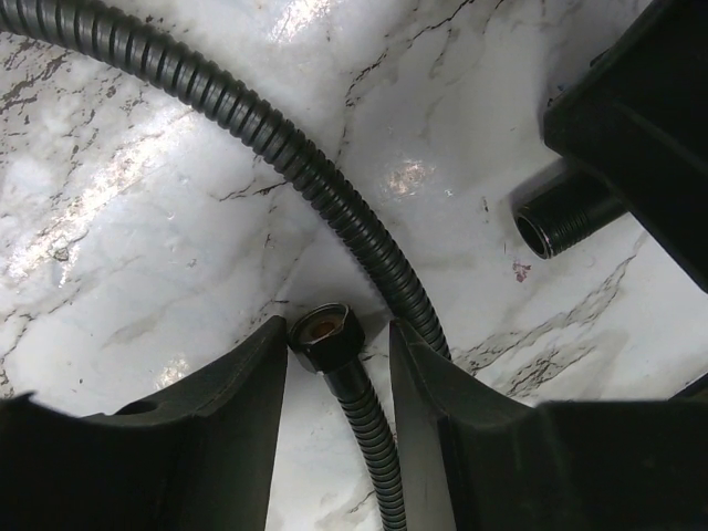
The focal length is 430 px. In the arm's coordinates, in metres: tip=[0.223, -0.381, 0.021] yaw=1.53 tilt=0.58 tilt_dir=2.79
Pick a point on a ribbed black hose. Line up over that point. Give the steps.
Ribbed black hose: pixel (96, 30)
Spot straight below the gripper: (338, 325)
Offset right in the picture ~ -0.059 m
Offset up in the picture ~ 0.089 m
Picture right, in the arm's axes = (cos(yaw), sin(yaw)) = (cos(1.53), sin(1.53)) = (0.041, 0.999)
Picture up, in the arm's axes = (-sin(yaw), cos(yaw)) = (-0.999, 0.041)
Move = offset right * picture right + offset up * picture up = -0.059 * (0.041, 0.999) + 0.089 * (-0.999, 0.041) = (-0.091, -0.055) m
New position = tip + move = (0.223, -0.381) + (-0.091, -0.055) = (0.132, -0.436) m
Length of the move = sqrt((-0.091)**2 + (-0.055)**2) = 0.106 m
Lined up before the move (within 0.02 m)? 0.106 >= 0.02, so no
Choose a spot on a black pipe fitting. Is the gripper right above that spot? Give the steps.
Black pipe fitting: pixel (569, 212)
Spot straight below the gripper: (338, 325)
Offset right in the picture ~ 0.076 m
Offset up in the picture ~ 0.038 m
Picture right, in the arm's axes = (cos(yaw), sin(yaw)) = (cos(1.53), sin(1.53)) = (0.041, 0.999)
Picture up, in the arm's axes = (-sin(yaw), cos(yaw)) = (-0.999, 0.041)
Move = offset right * picture right + offset up * picture up = 0.076 * (0.041, 0.999) + 0.038 * (-0.999, 0.041) = (-0.035, 0.077) m
New position = tip + move = (0.223, -0.381) + (-0.035, 0.077) = (0.188, -0.304) m
Length of the move = sqrt((-0.035)**2 + 0.077**2) = 0.085 m
Lined up (within 0.02 m)? 0.085 >= 0.02, so no
